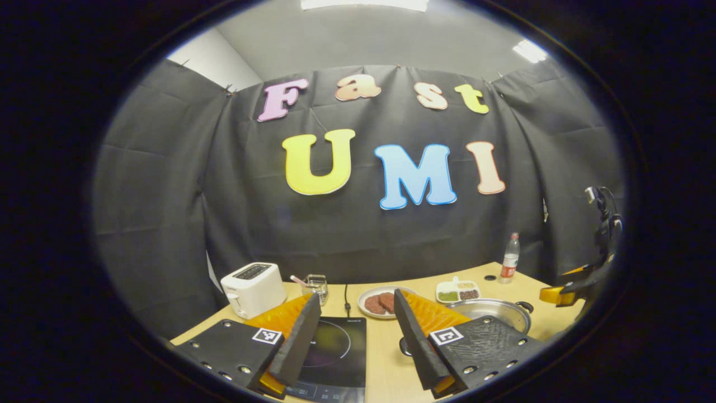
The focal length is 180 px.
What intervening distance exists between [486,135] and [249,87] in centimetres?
162.0

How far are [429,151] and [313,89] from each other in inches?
30.72

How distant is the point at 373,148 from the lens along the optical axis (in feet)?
2.605

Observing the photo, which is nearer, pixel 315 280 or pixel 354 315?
pixel 354 315

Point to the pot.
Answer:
(492, 310)

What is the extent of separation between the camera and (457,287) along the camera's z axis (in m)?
0.536

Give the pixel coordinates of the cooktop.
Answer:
(335, 350)

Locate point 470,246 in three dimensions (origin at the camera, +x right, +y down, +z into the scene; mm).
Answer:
(560, 234, 753)

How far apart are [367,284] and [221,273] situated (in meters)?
0.832

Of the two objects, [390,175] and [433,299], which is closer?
[433,299]

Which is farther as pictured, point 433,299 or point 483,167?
point 483,167

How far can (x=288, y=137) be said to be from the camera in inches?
31.13

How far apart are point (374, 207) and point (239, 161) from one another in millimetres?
760

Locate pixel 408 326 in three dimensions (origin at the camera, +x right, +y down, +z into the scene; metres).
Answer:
(0.033, 0.091, 0.091)

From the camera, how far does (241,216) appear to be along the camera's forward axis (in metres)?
0.762

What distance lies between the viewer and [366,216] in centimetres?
78.7

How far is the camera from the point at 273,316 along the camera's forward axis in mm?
94

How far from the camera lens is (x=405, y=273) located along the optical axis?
774mm

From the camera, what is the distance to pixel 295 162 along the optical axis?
0.785 meters
